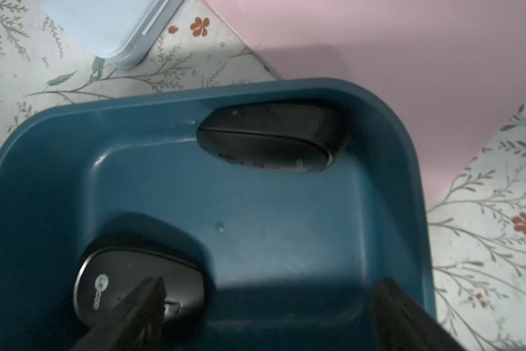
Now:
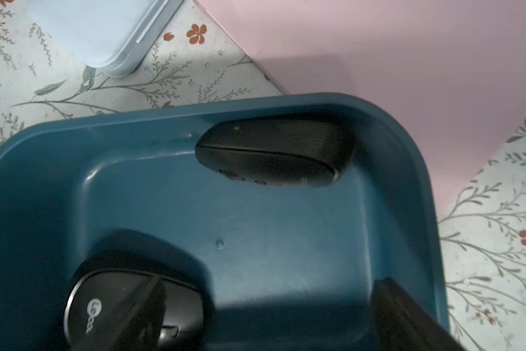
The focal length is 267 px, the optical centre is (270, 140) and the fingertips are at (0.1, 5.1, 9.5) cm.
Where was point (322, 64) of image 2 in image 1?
[319, 55]
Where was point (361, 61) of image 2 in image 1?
[358, 52]
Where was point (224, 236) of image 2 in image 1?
[224, 219]
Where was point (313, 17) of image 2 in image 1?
[311, 9]
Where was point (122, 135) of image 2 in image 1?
[128, 120]
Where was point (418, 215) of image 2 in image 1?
[407, 200]
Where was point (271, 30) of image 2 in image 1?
[271, 21]
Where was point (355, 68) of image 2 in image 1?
[352, 59]
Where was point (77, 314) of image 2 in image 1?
[86, 287]
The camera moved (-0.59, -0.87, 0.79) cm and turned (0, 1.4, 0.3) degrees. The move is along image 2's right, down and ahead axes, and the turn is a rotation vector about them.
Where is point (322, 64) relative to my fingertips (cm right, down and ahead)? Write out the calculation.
Same point in image 1: (319, 55)
Lens distortion: small
Corrected for the turn = (319, 55) rotated by (0, -1.4, -0.3) degrees = (312, 55)
Disparity in x = 312 - 322 = -10 px
Pixels from centre = 312 - 270 = 42 px
Depth = (focal length * move right - pixels from centre * move ahead) / disparity = (267 * (-0.59) - 42 * 0.79) / (-10) = (-157.53 - 33.18) / (-10) = -190.71 / (-10) = 19.1 cm
Right of the camera: about 3.7 cm
Down from the camera: about -5.0 cm
From the fingertips = (right, down, depth) - fingertips = (3.7, -5.0, 19.1) - (0.1, 5.1, 9.5) = (3.6, -10.1, 9.6) cm
Between the fingers? no
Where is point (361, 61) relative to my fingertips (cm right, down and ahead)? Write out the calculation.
Same point in image 1: (358, 52)
Lens distortion: small
Corrected for the turn = (358, 52) rotated by (0, -1.4, -0.3) degrees = (350, 52)
Disparity in x = 350 - 361 = -11 px
Pixels from centre = 350 - 270 = 80 px
Depth = (focal length * move right - pixels from centre * move ahead) / disparity = (267 * (-0.59) - 80 * 0.79) / (-11) = (-157.53 - 63.2) / (-11) = -220.73 / (-11) = 20.1 cm
Right of the camera: about 6.9 cm
Down from the camera: about -5.5 cm
From the fingertips = (right, down, depth) - fingertips = (6.9, -5.5, 20.1) - (0.1, 5.1, 9.5) = (6.8, -10.6, 10.6) cm
Between the fingers? no
